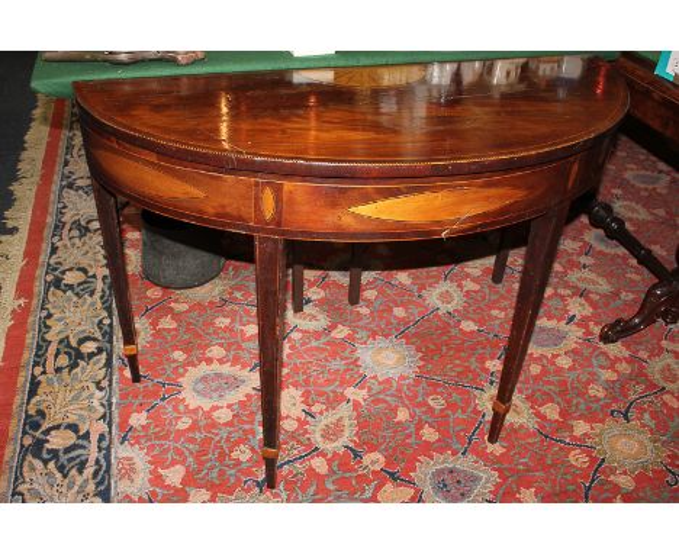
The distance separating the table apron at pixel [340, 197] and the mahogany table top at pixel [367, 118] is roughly 0.24 m.
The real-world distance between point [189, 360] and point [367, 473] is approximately 0.67 m.
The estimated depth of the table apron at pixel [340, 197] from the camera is 1.88 m.
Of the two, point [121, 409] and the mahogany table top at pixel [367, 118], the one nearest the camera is the mahogany table top at pixel [367, 118].
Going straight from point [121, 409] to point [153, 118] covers 0.98 m.
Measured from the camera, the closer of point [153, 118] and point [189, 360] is point [153, 118].
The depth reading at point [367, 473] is 2.51 m.
